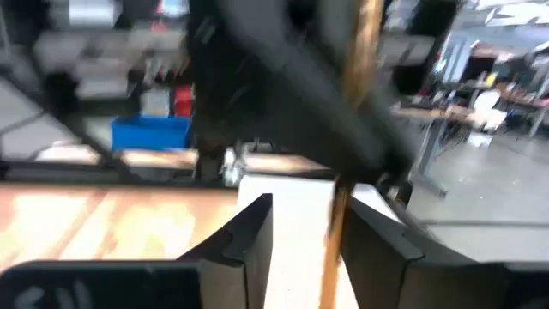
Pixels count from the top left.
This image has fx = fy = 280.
Prompt: I want to know how far the surface at (400, 77) is from the camera. Use centimetres. Digits only.
Response: 17.0

Prompt: I want to know how far the surface at (526, 109) is from the camera. Use centimetres. Digits only.
Response: 464.4

Prompt: I want to know how far the surface at (336, 33) is from the camera. Use centimetres. Digits only.
Response: 8.9

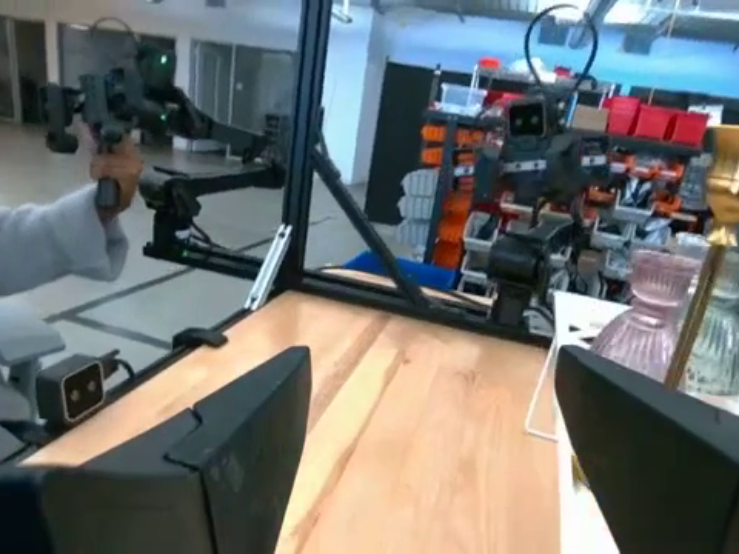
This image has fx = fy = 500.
Prompt: I want to know how far the surface at (616, 471) is from the camera. Use centimetres. Digits only.
Response: 8.1

Prompt: I want to know how far the surface at (405, 94) is from the camera. Use centimetres. Digits only.
Response: 414.0

Prompt: I want to know how far the surface at (153, 374) is from the camera. Use centimetres. Digits only.
Response: 52.6

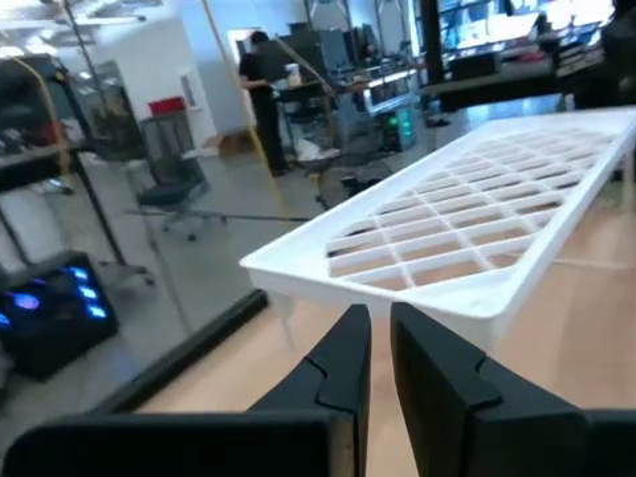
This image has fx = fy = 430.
Prompt: I want to know how far the surface at (68, 289) is from the camera. Use centimetres. Digits only.
Response: 217.9

Prompt: I want to know how far the surface at (195, 233) is from the camera. Use centimetres. Digits only.
Response: 379.6

Prompt: I want to know how far the surface at (81, 264) is from the camera. Use centimetres. Digits only.
Response: 222.9

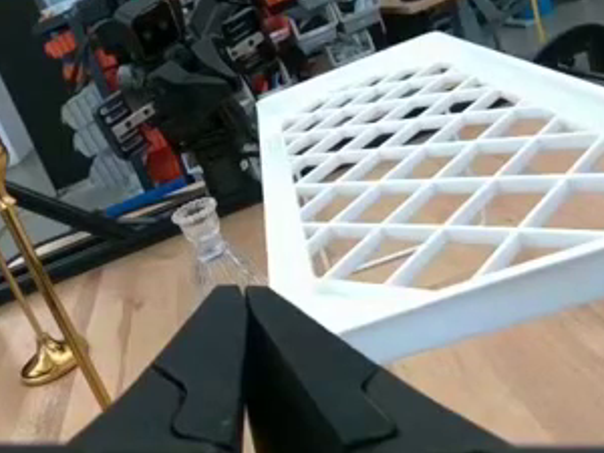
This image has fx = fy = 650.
Prompt: I want to know how far the surface at (236, 242) is from the camera. Use centimetres. Digits only.
Response: 67.4

Prompt: I want to know how far the surface at (437, 313) is from the camera. Use centimetres. Digits only.
Response: 17.1

Prompt: I want to know how far the surface at (31, 105) is from the camera. Use centimetres. Digits only.
Response: 394.2

